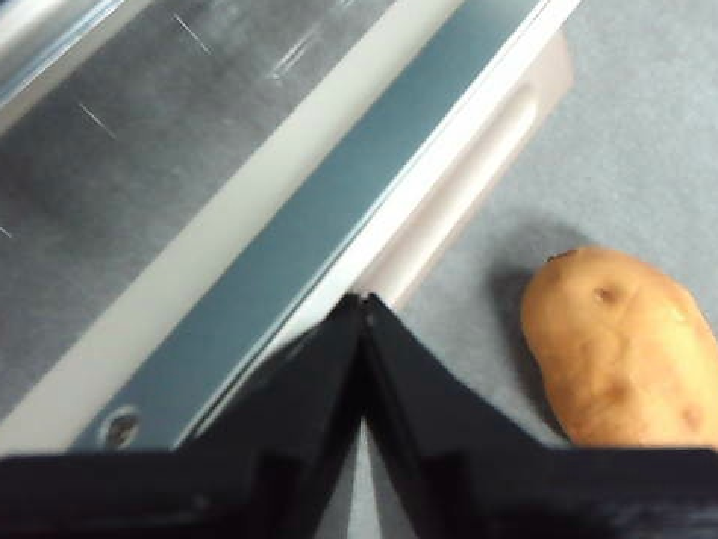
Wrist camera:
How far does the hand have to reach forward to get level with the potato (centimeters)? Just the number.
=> 10.8
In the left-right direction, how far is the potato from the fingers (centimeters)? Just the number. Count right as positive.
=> 9.4
